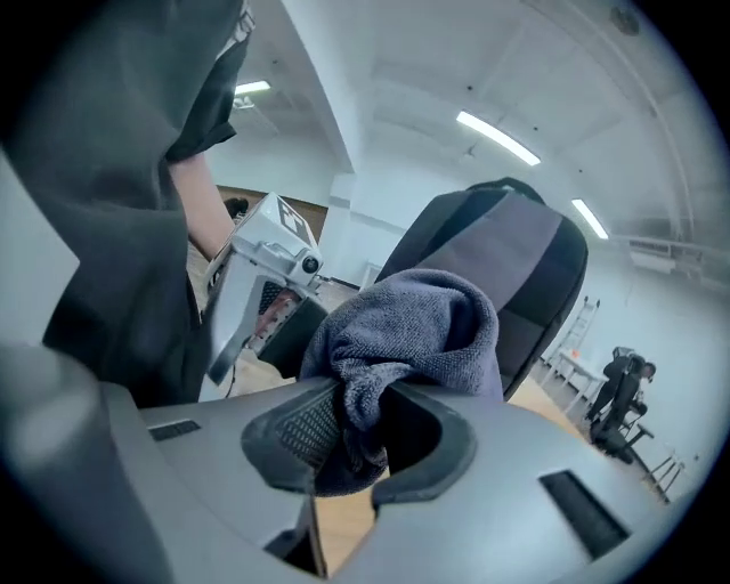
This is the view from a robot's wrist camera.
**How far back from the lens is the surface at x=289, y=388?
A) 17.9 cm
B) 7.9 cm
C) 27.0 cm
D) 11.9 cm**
B)

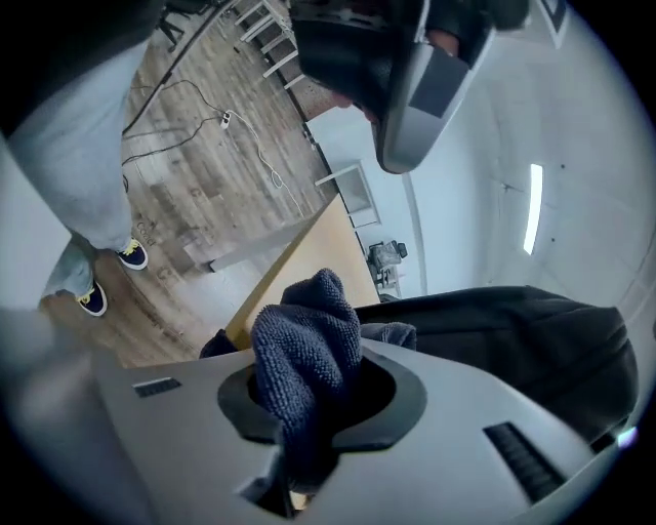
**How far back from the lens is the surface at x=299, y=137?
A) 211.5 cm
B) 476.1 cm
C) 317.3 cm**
A)

